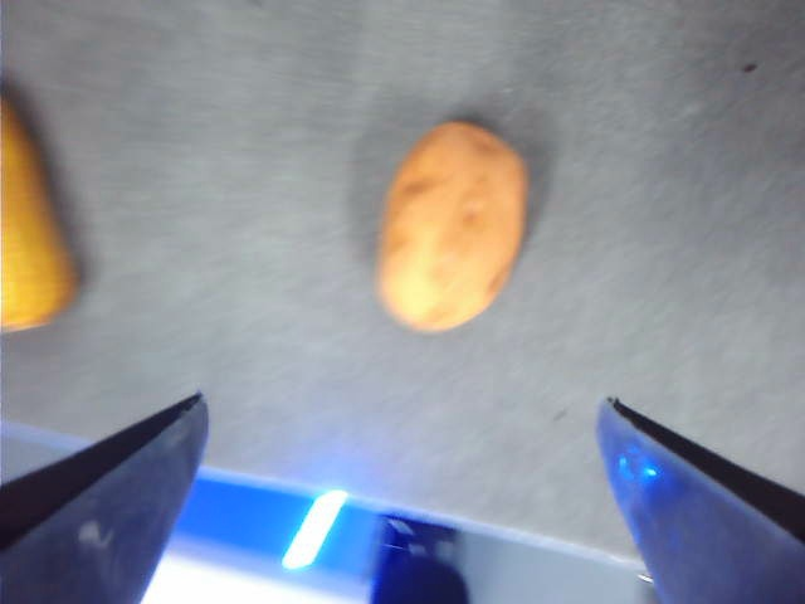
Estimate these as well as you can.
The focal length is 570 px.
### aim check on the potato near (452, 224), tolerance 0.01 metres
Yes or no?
No.

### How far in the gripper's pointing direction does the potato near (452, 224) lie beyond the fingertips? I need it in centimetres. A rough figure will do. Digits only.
13

